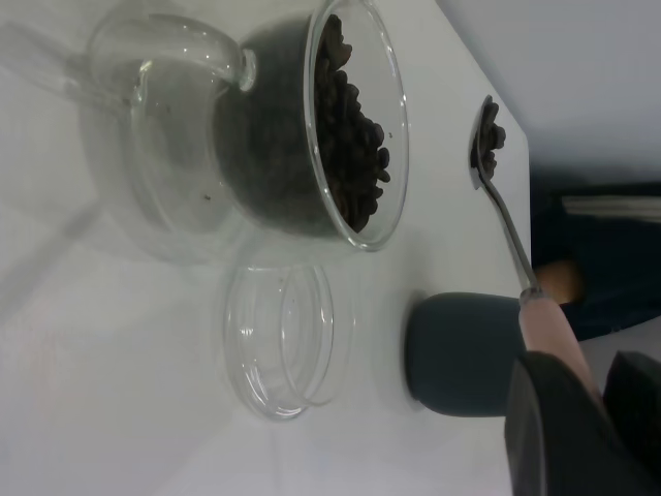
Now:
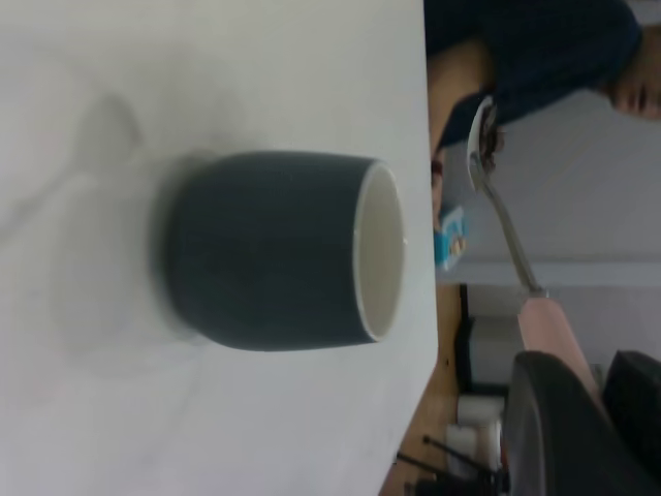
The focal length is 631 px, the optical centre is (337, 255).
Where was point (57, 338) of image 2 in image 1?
[370, 378]
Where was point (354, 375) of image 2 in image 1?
out of view
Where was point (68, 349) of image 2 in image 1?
[373, 387]
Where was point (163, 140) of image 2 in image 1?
[413, 288]
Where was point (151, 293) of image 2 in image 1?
[401, 374]
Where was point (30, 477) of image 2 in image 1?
[355, 449]
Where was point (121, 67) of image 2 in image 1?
[403, 246]
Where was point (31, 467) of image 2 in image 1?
[356, 443]
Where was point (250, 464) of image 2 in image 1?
out of view
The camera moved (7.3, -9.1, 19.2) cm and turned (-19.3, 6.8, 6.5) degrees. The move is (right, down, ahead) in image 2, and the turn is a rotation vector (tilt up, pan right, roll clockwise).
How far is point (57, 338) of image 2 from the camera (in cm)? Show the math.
Same point in image 1: (370, 378)
Lens distortion: small
Corrected for the turn = (370, 378) rotated by (19.3, -6.8, -6.5) degrees = (296, 163)
Disparity in x = 296 − 57 = 239 px
Pixels from centre = 296 − 337 = -41 px
Depth = (focal length × move right − pixels from centre × move ahead) ÷ disparity = (631 × 7.3 − (-41) × 19.2) ÷ 239 = (4606.3 − (-787.2)) ÷ 239 = 5393.5 ÷ 239 = 22.6 cm
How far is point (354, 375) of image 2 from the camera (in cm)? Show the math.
Same point in image 1: out of view, so can't triangulate
Estimated depth ≈ 54.6 cm
